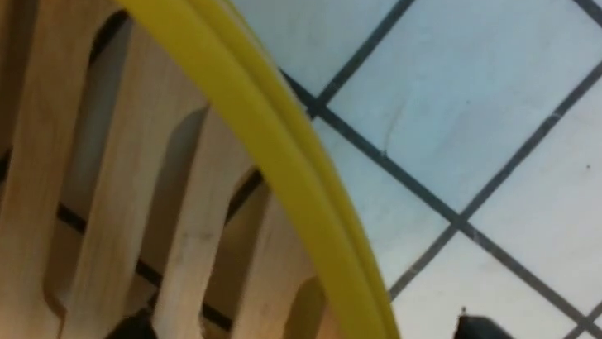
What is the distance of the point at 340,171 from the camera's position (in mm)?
142

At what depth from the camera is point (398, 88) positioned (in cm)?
13.8

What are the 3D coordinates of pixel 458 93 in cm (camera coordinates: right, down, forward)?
(2.9, -1.4, 14.0)

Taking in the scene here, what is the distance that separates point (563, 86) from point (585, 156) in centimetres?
1.5

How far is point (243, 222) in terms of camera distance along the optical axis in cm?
13.8

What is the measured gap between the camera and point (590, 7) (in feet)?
0.45

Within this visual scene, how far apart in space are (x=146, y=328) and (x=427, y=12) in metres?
0.07

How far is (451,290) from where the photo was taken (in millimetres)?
152

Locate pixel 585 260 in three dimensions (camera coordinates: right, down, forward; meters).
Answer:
(0.058, 0.019, 0.154)

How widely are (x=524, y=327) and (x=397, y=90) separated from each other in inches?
2.31

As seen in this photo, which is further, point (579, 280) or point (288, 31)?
point (579, 280)

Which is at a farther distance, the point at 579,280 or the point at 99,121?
the point at 579,280

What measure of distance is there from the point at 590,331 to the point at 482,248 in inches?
1.27

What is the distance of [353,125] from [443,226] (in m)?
0.03

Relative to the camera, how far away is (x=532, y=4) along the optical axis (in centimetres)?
13.7

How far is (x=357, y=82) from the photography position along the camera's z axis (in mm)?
137

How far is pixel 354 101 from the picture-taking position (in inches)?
5.42

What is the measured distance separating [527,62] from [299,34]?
43mm

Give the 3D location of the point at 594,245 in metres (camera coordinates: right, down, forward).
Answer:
(0.060, 0.016, 0.153)

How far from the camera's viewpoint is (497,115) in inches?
5.59
